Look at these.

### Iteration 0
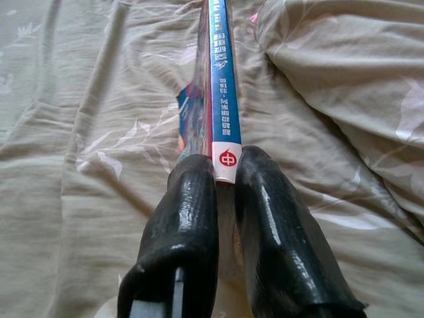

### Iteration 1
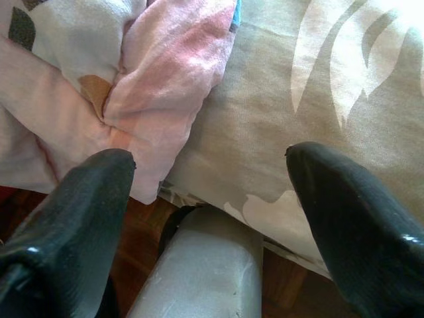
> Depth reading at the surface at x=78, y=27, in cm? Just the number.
11.3
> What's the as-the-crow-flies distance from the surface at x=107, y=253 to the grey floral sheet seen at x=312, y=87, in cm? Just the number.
11.5
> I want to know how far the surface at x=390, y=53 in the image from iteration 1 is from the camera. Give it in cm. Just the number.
12.2
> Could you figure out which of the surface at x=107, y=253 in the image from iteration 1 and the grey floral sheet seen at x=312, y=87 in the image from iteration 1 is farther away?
grey floral sheet seen at x=312, y=87 in the image from iteration 1
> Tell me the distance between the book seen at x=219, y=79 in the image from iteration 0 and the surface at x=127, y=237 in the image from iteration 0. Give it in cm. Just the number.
20.1
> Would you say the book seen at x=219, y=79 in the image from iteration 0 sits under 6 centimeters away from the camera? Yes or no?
no
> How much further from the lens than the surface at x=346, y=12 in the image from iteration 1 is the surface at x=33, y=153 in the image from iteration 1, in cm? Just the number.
7.6
